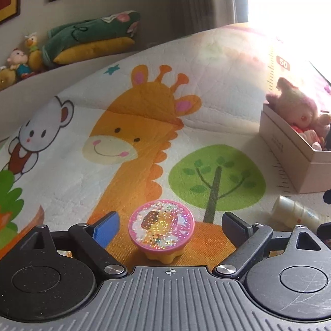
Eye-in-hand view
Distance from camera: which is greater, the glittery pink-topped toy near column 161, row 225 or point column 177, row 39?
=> point column 177, row 39
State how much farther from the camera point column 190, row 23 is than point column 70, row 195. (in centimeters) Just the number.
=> 50.3
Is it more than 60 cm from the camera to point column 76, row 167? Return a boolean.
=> false
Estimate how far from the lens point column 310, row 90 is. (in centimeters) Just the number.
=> 42.2
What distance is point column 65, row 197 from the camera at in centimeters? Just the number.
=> 25.5
